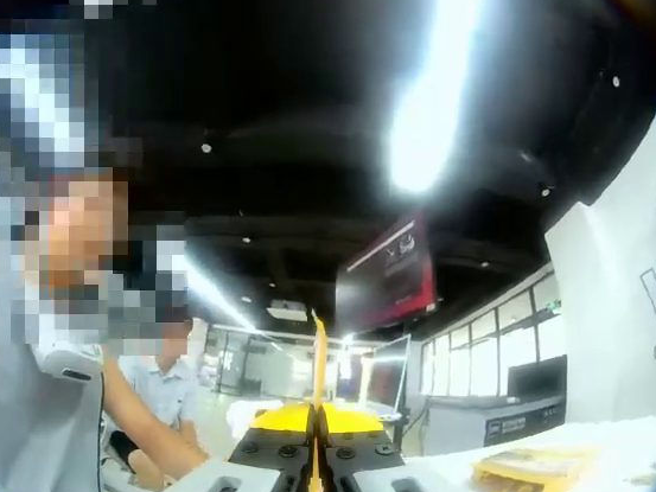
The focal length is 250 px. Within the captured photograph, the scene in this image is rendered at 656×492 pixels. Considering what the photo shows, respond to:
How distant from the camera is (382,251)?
102.6 centimetres

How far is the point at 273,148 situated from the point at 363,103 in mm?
917

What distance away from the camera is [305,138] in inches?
82.90

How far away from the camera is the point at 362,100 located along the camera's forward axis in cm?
176.4

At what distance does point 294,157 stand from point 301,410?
7.844 feet

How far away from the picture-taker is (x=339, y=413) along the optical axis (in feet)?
0.291

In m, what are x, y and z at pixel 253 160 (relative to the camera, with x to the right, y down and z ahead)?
(-0.719, -0.859, 2.302)

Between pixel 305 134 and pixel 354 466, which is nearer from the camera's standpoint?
pixel 354 466

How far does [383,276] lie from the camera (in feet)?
3.183

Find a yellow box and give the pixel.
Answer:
(528,473)

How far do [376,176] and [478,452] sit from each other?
7.641ft

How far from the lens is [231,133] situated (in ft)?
6.685

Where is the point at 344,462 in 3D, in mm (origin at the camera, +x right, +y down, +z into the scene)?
(6, 65, 55)

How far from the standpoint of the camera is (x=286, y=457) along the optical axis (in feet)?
0.188

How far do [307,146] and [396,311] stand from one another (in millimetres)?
1814

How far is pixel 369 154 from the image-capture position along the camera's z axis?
2.206 meters

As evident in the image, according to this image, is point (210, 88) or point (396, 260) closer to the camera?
point (396, 260)

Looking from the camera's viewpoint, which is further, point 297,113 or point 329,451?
point 297,113
